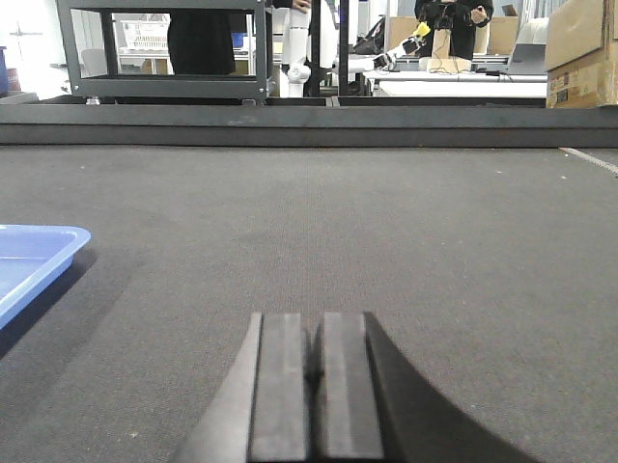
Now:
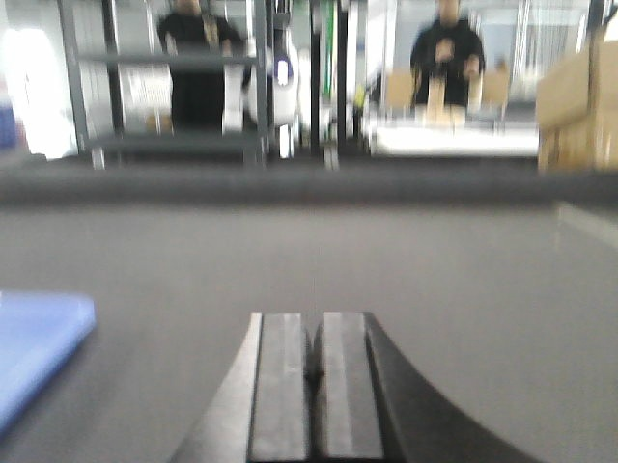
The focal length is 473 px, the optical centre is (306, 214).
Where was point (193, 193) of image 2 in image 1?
[190, 132]
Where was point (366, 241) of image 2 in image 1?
[368, 180]
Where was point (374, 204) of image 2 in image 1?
[376, 144]
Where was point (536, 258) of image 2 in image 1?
[541, 196]
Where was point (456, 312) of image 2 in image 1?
[459, 246]
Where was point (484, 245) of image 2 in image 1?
[488, 183]
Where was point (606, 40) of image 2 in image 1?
out of view
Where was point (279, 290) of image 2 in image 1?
[279, 225]
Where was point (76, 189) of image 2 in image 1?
[69, 127]
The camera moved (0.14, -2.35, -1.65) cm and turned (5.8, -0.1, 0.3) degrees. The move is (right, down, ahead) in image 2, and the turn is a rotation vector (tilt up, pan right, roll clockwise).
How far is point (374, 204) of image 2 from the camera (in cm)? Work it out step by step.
In image 1: (376, 144)
Lens distortion: small
Without the rotation = (376, 144) rotated by (-5.8, 0.1, -0.3) degrees = (376, 192)
Disparity in y = 192 - 204 = -12 px
Pixels from centre = 192 - 214 = -22 px
Depth = (focal length · move down - pixels from centre · move ahead) / disparity = (473 · (-2.35) - (-22) · (-1.65)) / (-12) = (-1111.55 - 36.3) / (-12) = -1147.85 / (-12) = 95.7 cm
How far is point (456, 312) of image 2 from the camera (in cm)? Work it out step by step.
In image 1: (459, 246)
Lens distortion: small
Without the rotation = (459, 246) rotated by (-5.8, 0.1, -0.3) degrees = (462, 294)
Disparity in y = 294 - 312 = -18 px
Pixels from centre = 294 - 214 = 80 px
Depth = (focal length · move down - pixels from centre · move ahead) / disparity = (473 · (-2.35) - 80 · (-1.65)) / (-18) = (-1111.55 - (-132)) / (-18) = -979.55 / (-18) = 54.4 cm
